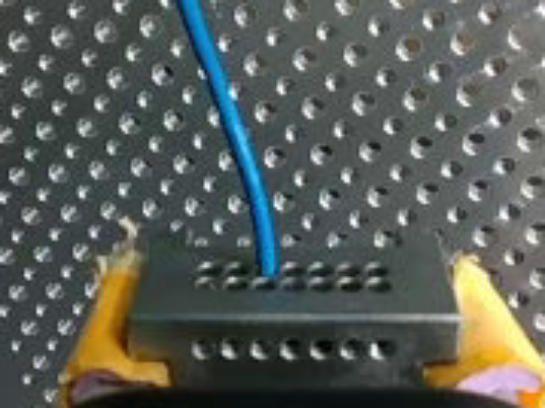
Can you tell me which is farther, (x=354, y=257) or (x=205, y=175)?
(x=205, y=175)

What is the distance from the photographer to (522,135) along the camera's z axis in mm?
344

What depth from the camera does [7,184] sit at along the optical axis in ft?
1.349

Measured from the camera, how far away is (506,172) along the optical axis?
350 millimetres

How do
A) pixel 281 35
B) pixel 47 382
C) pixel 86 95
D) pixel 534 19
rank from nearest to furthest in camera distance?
pixel 534 19, pixel 281 35, pixel 86 95, pixel 47 382

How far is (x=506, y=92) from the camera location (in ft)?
1.100

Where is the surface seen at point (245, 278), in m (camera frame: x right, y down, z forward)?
(-0.004, 0.010, 0.121)

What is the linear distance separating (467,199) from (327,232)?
2.35 inches

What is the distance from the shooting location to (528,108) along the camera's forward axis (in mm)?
336

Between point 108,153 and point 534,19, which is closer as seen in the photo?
point 534,19

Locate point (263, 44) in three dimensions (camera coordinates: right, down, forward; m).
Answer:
(-0.004, -0.062, 0.350)

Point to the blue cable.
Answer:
(199, 19)

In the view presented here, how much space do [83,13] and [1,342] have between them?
180 millimetres

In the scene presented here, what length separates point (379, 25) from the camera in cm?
33.9

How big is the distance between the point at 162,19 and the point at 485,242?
0.511 feet

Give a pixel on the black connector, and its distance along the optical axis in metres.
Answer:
(293, 293), 0.117 metres

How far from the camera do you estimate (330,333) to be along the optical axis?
11.2cm

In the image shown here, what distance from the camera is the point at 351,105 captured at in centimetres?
35.3
